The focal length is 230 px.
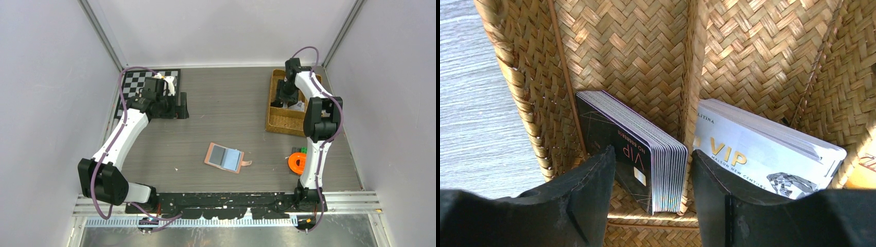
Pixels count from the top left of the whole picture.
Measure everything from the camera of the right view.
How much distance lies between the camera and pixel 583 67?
0.160 m

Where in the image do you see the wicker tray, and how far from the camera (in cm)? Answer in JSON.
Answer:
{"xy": [633, 43], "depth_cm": 15.1}

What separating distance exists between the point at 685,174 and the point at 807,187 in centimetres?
6.4

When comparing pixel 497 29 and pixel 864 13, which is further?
pixel 864 13

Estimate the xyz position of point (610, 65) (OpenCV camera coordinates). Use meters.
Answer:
(-0.033, -0.040, 0.159)

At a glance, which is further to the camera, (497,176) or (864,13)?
(497,176)

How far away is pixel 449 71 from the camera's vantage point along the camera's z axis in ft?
0.552

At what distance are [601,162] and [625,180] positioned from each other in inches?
1.89

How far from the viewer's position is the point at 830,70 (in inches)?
5.44

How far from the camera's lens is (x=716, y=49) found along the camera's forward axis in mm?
151

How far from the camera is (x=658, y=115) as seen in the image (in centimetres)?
17.9

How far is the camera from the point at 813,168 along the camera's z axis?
115mm

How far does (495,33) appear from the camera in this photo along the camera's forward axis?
0.091m

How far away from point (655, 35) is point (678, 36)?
0.58 inches

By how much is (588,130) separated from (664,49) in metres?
0.079

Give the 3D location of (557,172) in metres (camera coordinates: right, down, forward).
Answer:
(-0.065, 0.031, 0.147)

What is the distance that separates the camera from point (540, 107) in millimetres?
127

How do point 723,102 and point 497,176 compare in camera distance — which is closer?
point 723,102
